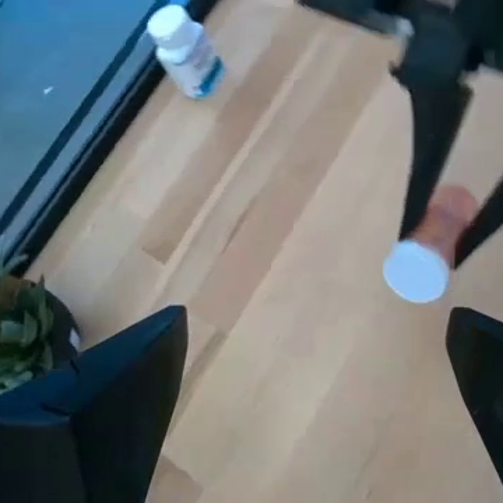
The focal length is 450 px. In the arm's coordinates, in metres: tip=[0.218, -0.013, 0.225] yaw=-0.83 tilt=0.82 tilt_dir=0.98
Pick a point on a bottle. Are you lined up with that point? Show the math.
Bottle: at (189, 57)
Where the gripper would land, going straight down: (375, 423)
Error right in the image ≈ -0.143 m
Error up in the image ≈ 0.337 m
Image right, in the arm's axes = (cos(yaw), sin(yaw)) = (cos(-0.83), sin(-0.83)) = (0.675, -0.738)
Image up, in the arm's axes = (-sin(yaw), cos(yaw)) = (0.738, 0.675)
Move = error right * image right + error up * image up = -0.143 * (0.675, -0.738) + 0.337 * (0.738, 0.675) = (0.152, 0.333) m
Goal = tip + move = (0.218, -0.013) + (0.152, 0.333) = (0.370, 0.320) m
Distance to move = sqrt(0.152^2 + 0.333^2) = 0.366 m
Lined up (within 0.02 m)? 0.366 >= 0.02, so no
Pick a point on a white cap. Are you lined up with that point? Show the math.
White cap: at (415, 266)
Where the gripper would land, going straight down: (375, 423)
Error right in the image ≈ 0.031 m
Error up in the image ≈ 0.047 m
Image right, in the arm's axes = (cos(yaw), sin(yaw)) = (cos(-0.83), sin(-0.83)) = (0.675, -0.738)
Image up, in the arm's axes = (-sin(yaw), cos(yaw)) = (0.738, 0.675)
Move = error right * image right + error up * image up = 0.031 * (0.675, -0.738) + 0.047 * (0.738, 0.675) = (0.056, 0.009) m
Goal = tip + move = (0.218, -0.013) + (0.056, 0.009) = (0.274, -0.004) m
Distance to move = sqrt(0.056^2 + 0.009^2) = 0.057 m
Lined up (within 0.02 m)? 0.057 >= 0.02, so no
